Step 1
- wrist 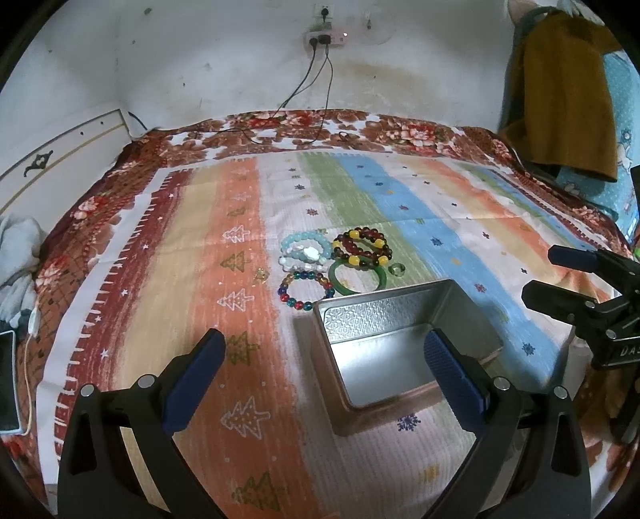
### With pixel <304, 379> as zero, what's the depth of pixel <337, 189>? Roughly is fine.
About 309 mm

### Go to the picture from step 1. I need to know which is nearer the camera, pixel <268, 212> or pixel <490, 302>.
Pixel <490, 302>

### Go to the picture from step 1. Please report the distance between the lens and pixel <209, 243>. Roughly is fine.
About 344 mm

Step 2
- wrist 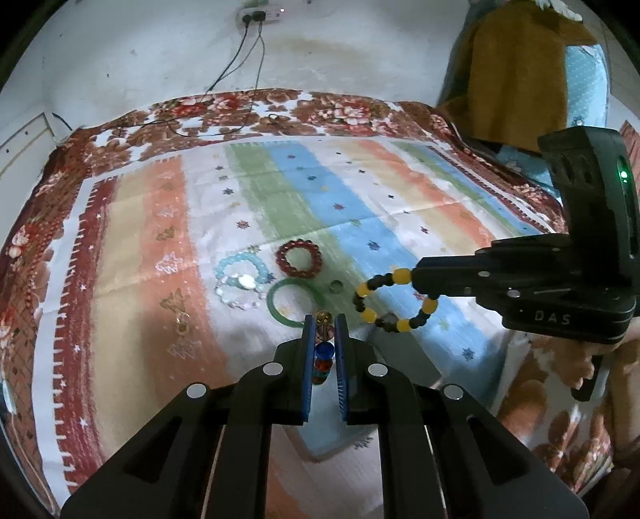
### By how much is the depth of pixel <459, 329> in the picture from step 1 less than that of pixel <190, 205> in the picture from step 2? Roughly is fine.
192 mm

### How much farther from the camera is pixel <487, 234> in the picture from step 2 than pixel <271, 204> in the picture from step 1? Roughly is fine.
81 mm

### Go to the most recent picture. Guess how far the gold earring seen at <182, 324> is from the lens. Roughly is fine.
About 255 mm

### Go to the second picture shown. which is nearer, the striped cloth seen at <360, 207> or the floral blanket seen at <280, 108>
The striped cloth

